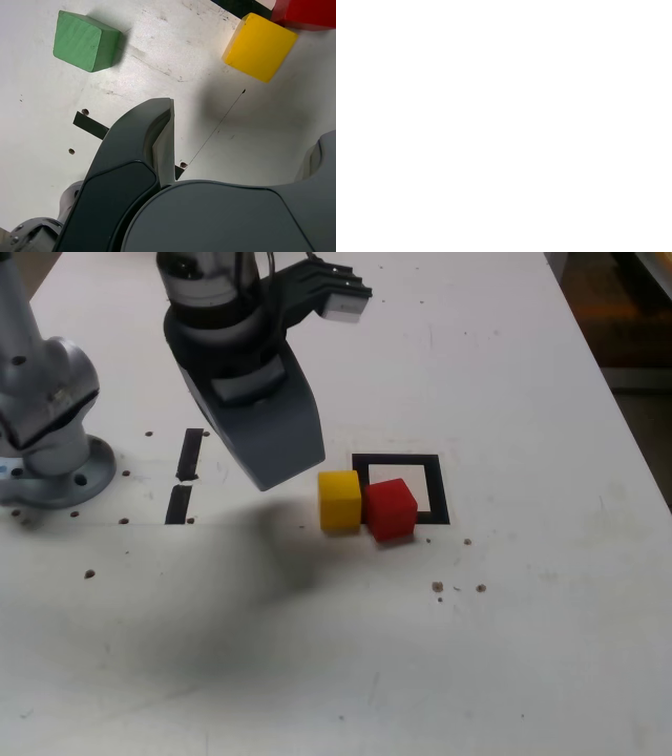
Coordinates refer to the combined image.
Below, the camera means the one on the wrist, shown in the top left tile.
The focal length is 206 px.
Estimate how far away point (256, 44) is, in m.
0.155
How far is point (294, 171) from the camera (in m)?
0.230
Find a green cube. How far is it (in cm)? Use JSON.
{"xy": [85, 42], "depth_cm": 17.6}
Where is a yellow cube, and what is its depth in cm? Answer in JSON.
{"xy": [260, 47], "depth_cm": 15.6}
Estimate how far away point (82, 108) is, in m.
0.248
